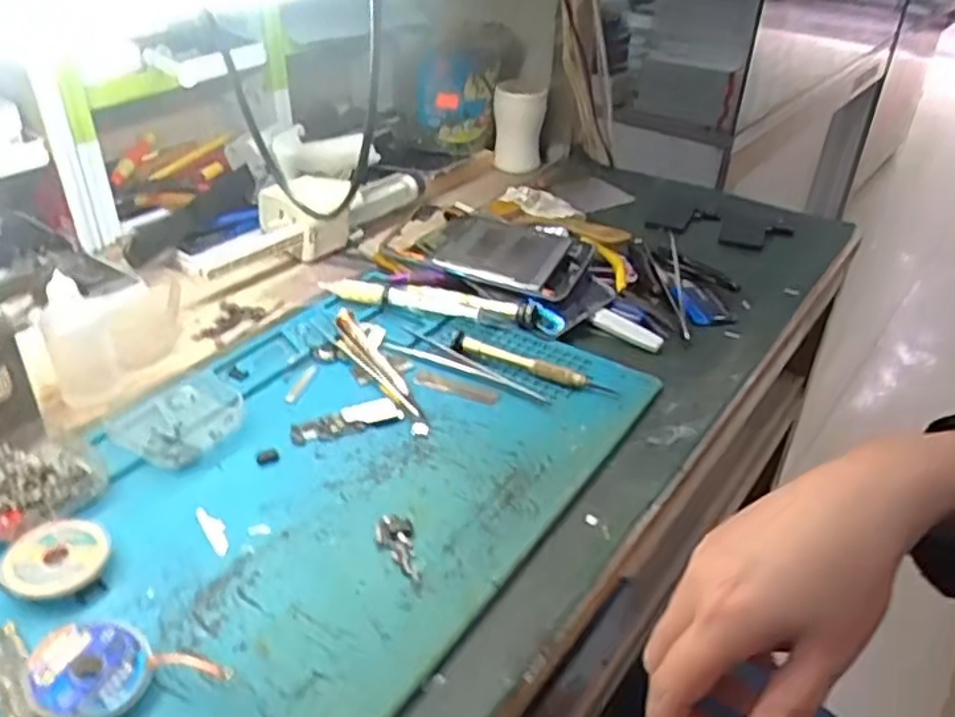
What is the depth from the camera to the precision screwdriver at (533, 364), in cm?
51.1
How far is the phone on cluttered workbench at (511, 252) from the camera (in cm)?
60.2
